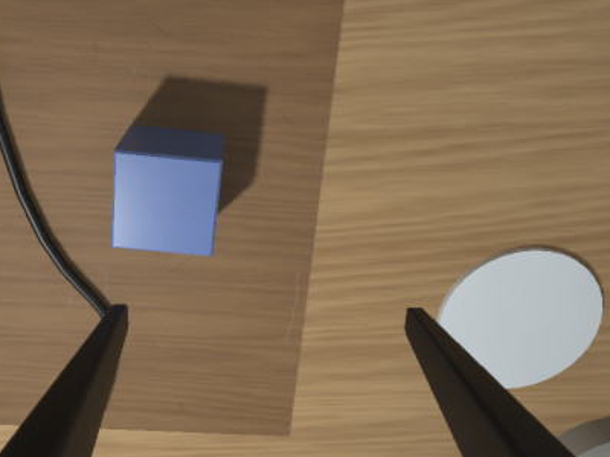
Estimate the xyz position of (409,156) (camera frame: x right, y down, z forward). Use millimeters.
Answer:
(52, -37, 292)

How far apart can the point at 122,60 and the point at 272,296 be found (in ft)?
0.49

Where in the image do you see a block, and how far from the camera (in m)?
(166,191), 0.234 m

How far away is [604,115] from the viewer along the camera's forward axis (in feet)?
0.97

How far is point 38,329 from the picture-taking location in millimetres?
306

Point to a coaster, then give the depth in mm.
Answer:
(523, 314), 336 mm

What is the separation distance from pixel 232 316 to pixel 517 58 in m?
0.20

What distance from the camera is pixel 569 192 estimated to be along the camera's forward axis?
0.31 meters

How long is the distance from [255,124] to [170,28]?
61 mm

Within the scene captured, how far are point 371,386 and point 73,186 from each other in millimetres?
210

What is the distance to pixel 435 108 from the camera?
283 mm

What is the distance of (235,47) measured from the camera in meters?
0.26

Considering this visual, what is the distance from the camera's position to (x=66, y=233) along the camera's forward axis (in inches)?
11.18

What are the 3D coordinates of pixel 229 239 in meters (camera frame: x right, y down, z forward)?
(-0.041, 0.006, 0.297)

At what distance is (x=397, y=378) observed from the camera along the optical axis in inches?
13.77

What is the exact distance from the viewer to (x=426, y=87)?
278 millimetres
